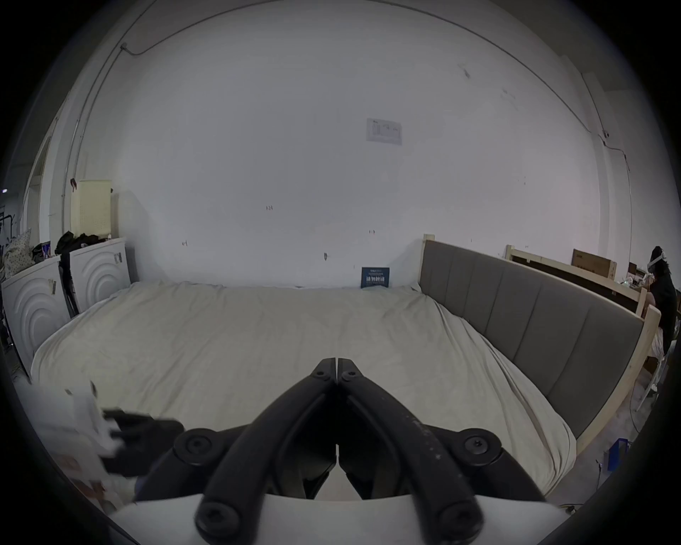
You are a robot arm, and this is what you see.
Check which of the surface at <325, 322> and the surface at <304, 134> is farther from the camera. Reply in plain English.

I'd go with the surface at <304, 134>.

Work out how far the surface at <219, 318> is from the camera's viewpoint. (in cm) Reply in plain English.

That's 71.2 centimeters.

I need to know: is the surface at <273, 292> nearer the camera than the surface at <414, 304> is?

no

